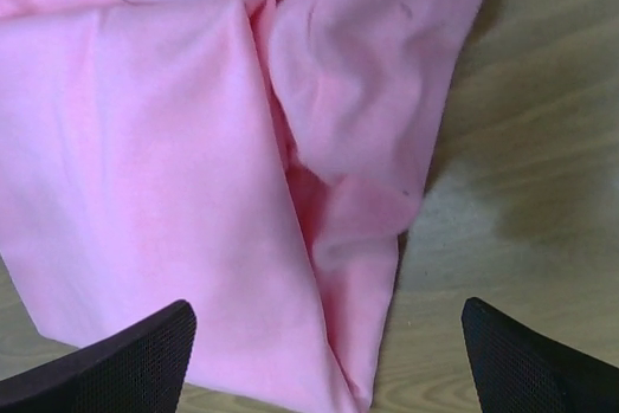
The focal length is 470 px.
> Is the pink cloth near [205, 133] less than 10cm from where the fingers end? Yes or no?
yes
